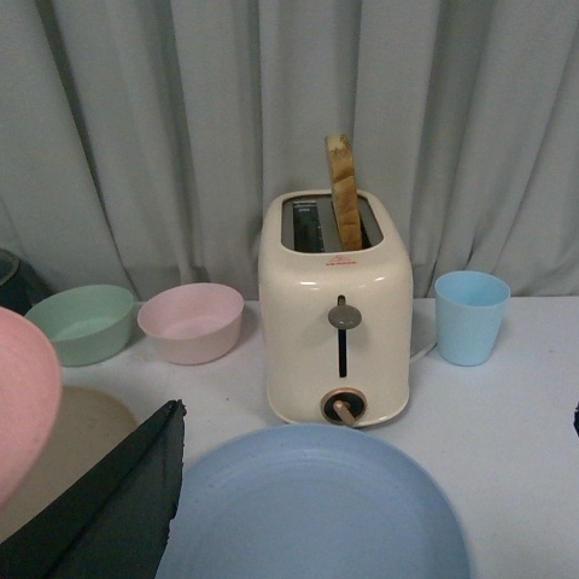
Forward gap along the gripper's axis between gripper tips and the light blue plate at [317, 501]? 16.9 cm
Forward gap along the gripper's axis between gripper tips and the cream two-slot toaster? 23.2 cm
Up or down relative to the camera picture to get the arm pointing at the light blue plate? down
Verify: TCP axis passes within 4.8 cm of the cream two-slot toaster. no
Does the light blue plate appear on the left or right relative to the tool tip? left
